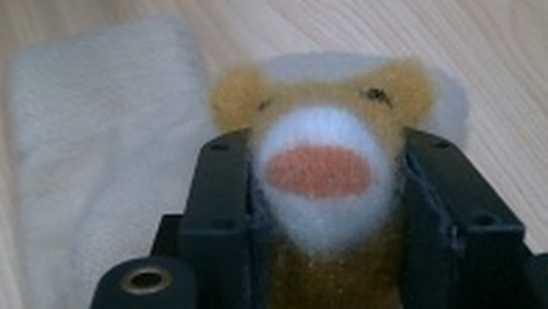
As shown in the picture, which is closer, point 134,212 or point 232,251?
point 232,251

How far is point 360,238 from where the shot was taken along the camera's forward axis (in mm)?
95

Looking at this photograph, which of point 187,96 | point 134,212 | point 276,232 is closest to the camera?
point 276,232

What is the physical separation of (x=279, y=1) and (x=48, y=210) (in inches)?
5.43

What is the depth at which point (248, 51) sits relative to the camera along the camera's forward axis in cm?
26.6

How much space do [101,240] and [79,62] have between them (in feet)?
0.263

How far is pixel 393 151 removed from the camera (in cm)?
10.2

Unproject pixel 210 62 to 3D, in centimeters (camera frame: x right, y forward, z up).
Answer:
(-2.8, 26.2, 4.0)

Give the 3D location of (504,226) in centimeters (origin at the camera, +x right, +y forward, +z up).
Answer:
(2.8, 7.3, -0.9)

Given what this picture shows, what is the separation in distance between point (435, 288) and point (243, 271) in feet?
0.086

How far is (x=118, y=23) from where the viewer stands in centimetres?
26.8

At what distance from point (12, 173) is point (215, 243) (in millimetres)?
183

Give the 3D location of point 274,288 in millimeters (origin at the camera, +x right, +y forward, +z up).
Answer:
(0, 99, -22)

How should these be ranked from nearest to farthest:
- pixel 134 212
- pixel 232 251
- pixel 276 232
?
1. pixel 232 251
2. pixel 276 232
3. pixel 134 212

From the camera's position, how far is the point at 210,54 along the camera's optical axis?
0.865 ft

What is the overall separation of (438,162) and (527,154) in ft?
0.583

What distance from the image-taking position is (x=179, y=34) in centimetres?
26.6

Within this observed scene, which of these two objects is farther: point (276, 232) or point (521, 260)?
point (276, 232)

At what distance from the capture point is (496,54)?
0.903 feet

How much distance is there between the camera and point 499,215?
0.250 feet

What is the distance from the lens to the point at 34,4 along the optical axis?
0.269 metres

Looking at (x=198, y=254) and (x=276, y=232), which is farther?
(x=276, y=232)

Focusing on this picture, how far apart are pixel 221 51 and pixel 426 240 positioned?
0.194 metres
